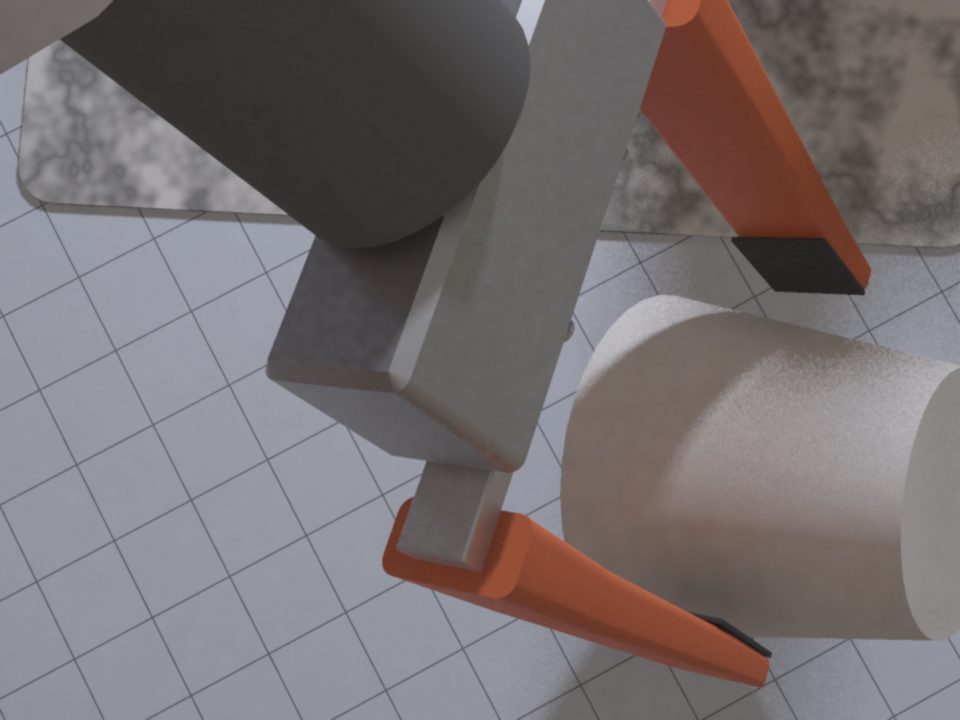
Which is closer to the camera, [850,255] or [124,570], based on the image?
[850,255]

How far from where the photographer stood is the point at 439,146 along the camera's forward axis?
0.201 metres

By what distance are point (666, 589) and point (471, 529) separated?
10.8cm

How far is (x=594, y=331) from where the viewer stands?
0.428 m

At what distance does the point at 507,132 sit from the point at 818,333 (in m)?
0.151

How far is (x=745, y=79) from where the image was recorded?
282 mm

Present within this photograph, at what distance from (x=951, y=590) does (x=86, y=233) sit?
268mm

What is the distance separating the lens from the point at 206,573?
0.418 metres

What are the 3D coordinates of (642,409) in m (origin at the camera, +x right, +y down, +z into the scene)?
(0.037, 0.011, 0.326)

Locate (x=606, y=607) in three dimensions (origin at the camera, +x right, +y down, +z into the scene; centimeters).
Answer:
(2.3, 4.5, 25.6)

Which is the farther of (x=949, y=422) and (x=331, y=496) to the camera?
(x=331, y=496)

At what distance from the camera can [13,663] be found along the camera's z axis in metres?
0.415

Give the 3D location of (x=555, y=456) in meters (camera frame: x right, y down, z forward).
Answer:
(0.023, 0.029, 0.423)

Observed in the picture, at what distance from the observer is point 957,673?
415mm

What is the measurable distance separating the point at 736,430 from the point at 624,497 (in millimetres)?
30

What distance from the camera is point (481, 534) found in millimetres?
235

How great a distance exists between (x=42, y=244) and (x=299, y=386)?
23.8cm

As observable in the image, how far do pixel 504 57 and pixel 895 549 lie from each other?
0.148 meters

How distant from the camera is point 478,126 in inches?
8.03

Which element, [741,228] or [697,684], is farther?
[697,684]

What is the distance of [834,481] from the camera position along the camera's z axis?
0.990 feet
